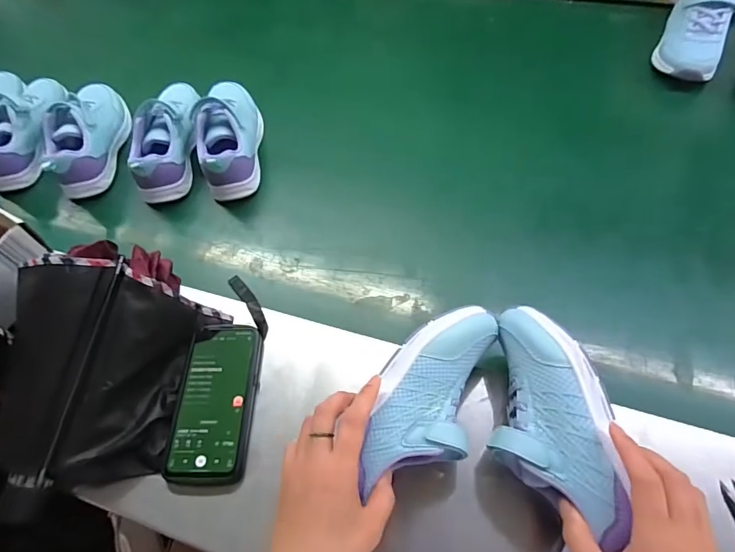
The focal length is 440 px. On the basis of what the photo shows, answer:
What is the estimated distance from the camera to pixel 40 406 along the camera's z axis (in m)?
0.425

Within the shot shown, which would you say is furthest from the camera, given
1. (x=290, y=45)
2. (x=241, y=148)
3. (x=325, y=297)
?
(x=290, y=45)

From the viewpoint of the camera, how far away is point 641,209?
1.948 feet

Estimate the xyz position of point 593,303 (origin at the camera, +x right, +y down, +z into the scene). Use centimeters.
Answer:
(26.5, 3.2, 51.8)

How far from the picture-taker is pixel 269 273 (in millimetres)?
574

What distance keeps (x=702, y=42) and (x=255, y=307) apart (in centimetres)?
77.8

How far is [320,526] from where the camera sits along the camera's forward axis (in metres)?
0.315

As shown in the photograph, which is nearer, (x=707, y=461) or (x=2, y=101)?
(x=707, y=461)

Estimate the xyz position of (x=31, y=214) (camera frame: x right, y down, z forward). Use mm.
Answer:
(-523, -96, 688)

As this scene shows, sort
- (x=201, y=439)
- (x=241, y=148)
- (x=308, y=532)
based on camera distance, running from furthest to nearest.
(x=241, y=148)
(x=201, y=439)
(x=308, y=532)

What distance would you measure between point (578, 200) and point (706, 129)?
23.9cm

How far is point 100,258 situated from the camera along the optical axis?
453mm

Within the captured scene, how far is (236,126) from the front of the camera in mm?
628

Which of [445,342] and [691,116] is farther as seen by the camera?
[691,116]

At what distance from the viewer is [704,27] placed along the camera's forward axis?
0.680 metres

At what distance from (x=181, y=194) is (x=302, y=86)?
12.47 inches

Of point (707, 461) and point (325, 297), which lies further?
point (325, 297)

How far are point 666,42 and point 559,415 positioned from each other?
68.2cm

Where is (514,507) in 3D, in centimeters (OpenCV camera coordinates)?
(14.3, 22.4, 42.8)

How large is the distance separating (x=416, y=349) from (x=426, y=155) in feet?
1.255

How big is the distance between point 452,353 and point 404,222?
25.8 cm

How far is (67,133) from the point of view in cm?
65.0

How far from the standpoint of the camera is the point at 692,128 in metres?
0.658
